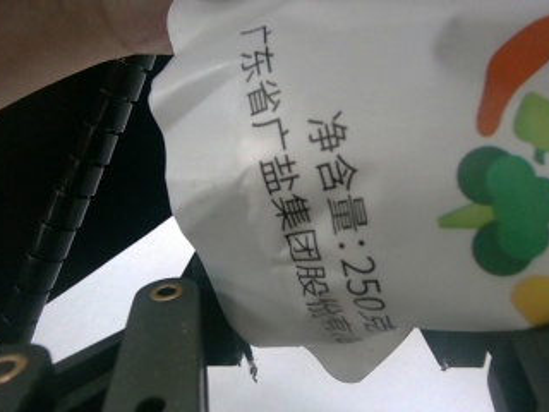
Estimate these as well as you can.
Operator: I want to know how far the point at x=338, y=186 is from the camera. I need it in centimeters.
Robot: 6.0 centimeters
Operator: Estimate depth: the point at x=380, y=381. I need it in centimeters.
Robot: 20.4 centimeters
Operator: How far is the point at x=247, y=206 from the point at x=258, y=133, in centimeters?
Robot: 1.3 centimeters
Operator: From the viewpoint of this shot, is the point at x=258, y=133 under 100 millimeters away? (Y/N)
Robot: Y
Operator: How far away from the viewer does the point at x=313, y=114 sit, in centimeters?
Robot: 6.1 centimeters
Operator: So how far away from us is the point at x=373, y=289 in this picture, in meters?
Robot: 0.063 meters
